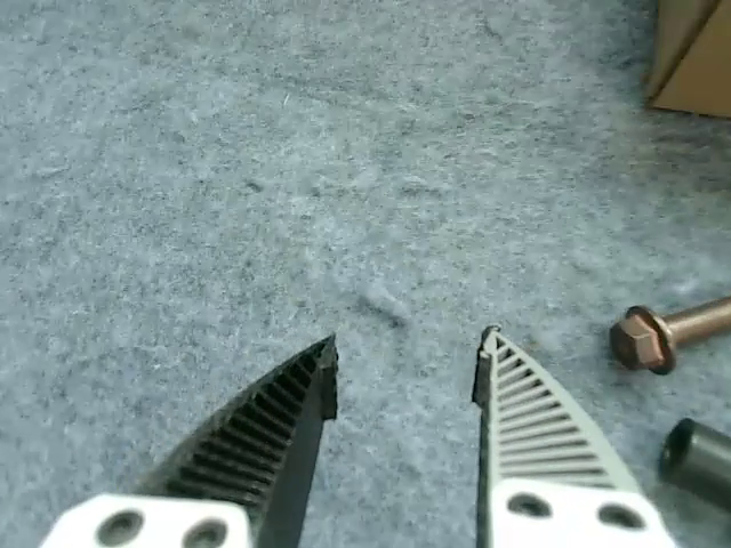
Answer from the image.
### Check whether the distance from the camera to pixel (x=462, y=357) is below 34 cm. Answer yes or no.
yes

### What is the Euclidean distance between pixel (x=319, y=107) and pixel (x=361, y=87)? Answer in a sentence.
The real-world distance between pixel (x=319, y=107) and pixel (x=361, y=87) is approximately 1.9 cm.

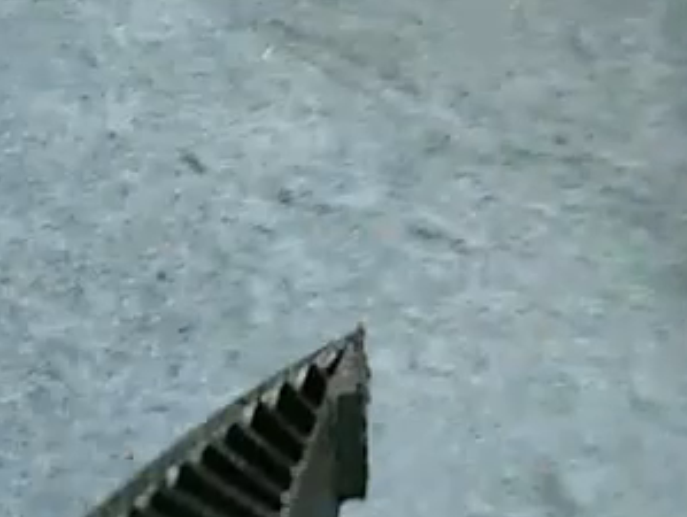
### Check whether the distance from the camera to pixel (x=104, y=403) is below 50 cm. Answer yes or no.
yes

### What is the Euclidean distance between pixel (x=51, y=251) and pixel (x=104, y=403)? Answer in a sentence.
The real-world distance between pixel (x=51, y=251) and pixel (x=104, y=403) is approximately 4.0 cm.

